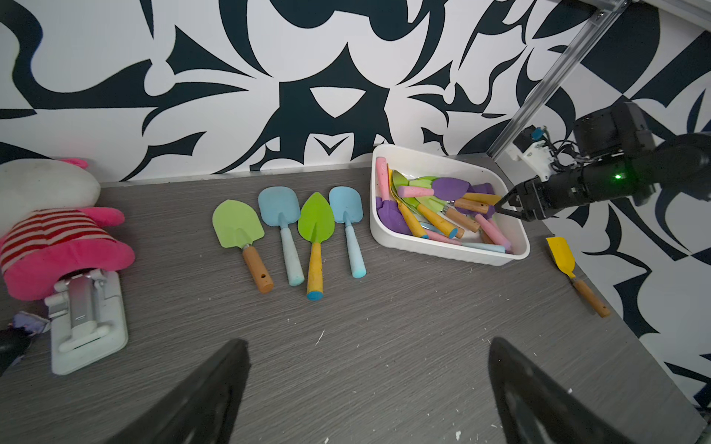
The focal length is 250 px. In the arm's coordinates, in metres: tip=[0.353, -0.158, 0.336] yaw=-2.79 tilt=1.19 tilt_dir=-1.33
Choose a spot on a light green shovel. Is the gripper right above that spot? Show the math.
Light green shovel: pixel (237, 227)
Where the gripper would land: (302, 416)
Error right in the image ≈ -0.156 m
Error up in the image ≈ 0.253 m
Image right, in the arm's axes = (cos(yaw), sin(yaw)) = (cos(-2.79), sin(-2.79)) = (-0.939, -0.344)
Image up, in the arm's axes = (-sin(yaw), cos(yaw)) = (0.344, -0.939)
Move = error right × image right + error up × image up = -0.156 × (-0.939, -0.344) + 0.253 × (0.344, -0.939) = (0.234, -0.184) m
Goal = tip + move = (0.353, -0.158) + (0.234, -0.184) = (0.587, -0.342) m
Length of the move = √(0.234² + (-0.184)²) = 0.298 m
Lined up (within 0.02 m)? 0.298 ≥ 0.02, so no
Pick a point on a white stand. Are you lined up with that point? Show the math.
White stand: pixel (88, 319)
Where the gripper would land: (302, 416)
Error right in the image ≈ -0.278 m
Error up in the image ≈ 0.085 m
Image right, in the arm's axes = (cos(yaw), sin(yaw)) = (cos(-2.79), sin(-2.79)) = (-0.939, -0.344)
Image up, in the arm's axes = (-sin(yaw), cos(yaw)) = (0.344, -0.939)
Move = error right × image right + error up × image up = -0.278 × (-0.939, -0.344) + 0.085 × (0.344, -0.939) = (0.290, 0.016) m
Goal = tip + move = (0.353, -0.158) + (0.290, 0.016) = (0.643, -0.142) m
Length of the move = √(0.290² + 0.016²) = 0.290 m
Lined up (within 0.02 m)? 0.290 ≥ 0.02, so no
